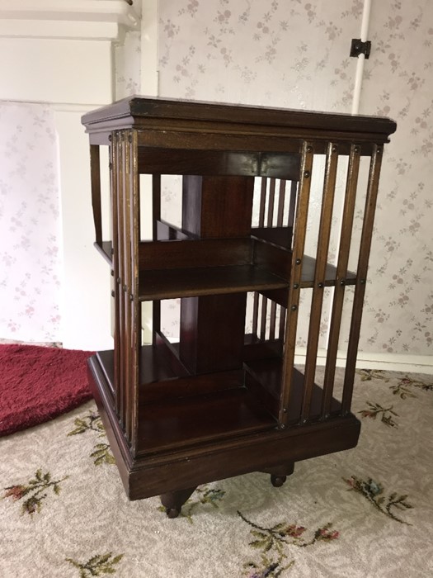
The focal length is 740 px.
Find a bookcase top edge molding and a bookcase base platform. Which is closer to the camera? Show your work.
Bookcase top edge molding: at (232, 121), depth ≈ 129.0 cm
Bookcase base platform: at (215, 454), depth ≈ 142.8 cm
Compare the depths: 129.0 < 142.8
Closer: bookcase top edge molding
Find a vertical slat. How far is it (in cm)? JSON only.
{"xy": [134, 291], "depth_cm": 130.7}
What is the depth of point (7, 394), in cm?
190.1
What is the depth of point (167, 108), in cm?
123.6
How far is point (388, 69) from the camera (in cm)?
197.3
